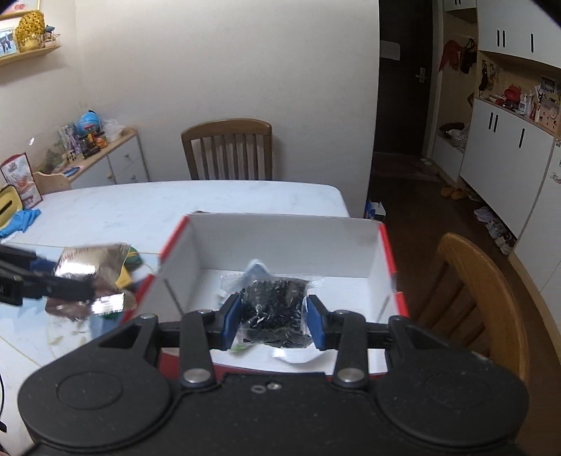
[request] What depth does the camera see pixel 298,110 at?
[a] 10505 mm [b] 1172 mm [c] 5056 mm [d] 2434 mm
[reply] b
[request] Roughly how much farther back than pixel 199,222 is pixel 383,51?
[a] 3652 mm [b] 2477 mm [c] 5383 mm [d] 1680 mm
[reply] d
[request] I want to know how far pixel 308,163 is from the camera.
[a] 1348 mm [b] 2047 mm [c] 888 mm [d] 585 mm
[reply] a
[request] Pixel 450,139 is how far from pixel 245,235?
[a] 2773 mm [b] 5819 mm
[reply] a
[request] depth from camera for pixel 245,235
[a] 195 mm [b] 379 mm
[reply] b
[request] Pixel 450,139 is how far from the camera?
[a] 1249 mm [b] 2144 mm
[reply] b
